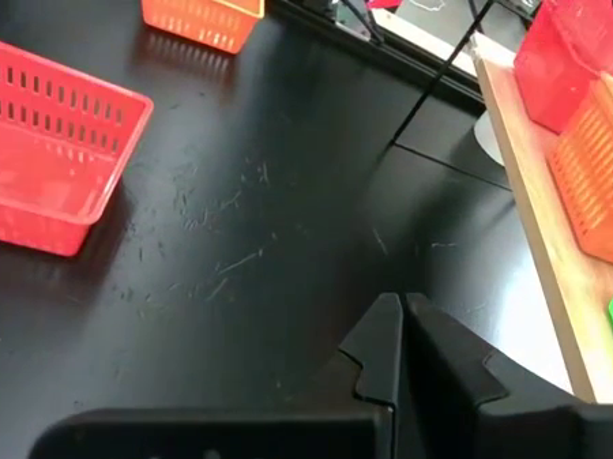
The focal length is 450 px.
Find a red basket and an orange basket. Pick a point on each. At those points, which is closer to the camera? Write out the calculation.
Red basket: at (40, 127), depth ~ 30.1 cm
Orange basket: at (215, 22), depth ~ 42.5 cm
Comparison: 30.1 < 42.5
Closer to the camera: red basket
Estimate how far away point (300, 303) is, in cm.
32.9
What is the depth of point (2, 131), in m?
0.294
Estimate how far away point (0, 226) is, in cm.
23.8
